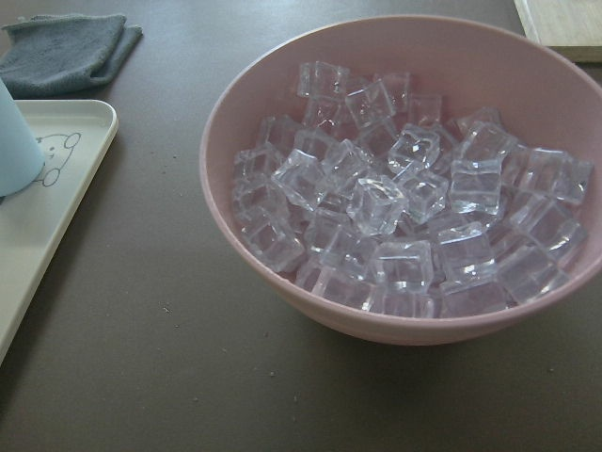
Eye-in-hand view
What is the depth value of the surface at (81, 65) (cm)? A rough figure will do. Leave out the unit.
42
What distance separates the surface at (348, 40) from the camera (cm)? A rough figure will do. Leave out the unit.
27
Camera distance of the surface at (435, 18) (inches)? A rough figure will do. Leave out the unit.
10
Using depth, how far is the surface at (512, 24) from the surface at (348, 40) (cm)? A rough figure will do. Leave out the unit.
24
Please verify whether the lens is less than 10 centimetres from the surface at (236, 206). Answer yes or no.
No
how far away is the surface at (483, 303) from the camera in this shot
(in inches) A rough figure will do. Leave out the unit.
7
